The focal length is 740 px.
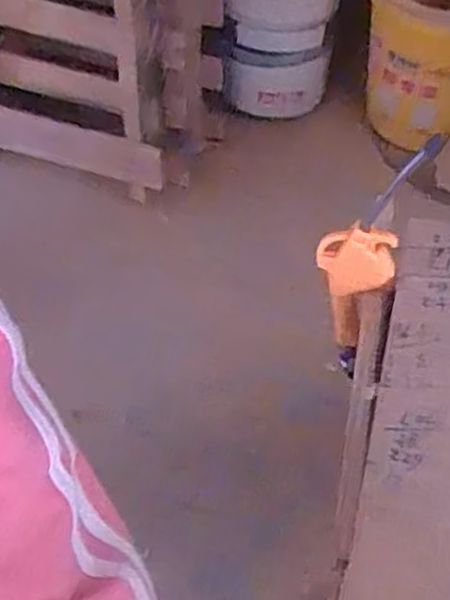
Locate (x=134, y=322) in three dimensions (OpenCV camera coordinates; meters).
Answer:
(-0.188, 0.050, 1.608)

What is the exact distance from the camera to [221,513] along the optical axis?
4.225ft

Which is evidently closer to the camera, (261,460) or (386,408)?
(386,408)

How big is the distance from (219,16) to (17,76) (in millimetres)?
468

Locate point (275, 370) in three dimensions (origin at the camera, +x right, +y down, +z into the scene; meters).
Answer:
(0.106, 0.143, 1.475)

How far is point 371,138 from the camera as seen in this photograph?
67.30 inches

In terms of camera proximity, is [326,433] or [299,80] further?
[299,80]

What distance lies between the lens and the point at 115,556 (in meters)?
0.344

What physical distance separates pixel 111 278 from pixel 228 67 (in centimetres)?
54.1

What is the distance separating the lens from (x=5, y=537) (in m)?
0.286

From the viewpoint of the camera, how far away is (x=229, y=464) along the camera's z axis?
1365mm

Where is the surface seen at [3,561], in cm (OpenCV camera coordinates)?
(-8.3, 9.9, 28.5)

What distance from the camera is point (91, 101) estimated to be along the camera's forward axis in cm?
166.3

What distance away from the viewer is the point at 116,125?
1.643 meters

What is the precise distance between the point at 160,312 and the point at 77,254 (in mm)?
265

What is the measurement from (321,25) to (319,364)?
0.729 meters

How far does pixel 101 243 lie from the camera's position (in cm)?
171.2

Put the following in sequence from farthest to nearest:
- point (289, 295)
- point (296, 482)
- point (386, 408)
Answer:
point (289, 295)
point (296, 482)
point (386, 408)

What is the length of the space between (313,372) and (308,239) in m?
0.347

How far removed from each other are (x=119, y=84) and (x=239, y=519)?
944 millimetres

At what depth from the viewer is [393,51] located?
1529 mm

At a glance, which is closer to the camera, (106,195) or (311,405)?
(311,405)

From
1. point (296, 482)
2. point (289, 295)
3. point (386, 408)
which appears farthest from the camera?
point (289, 295)
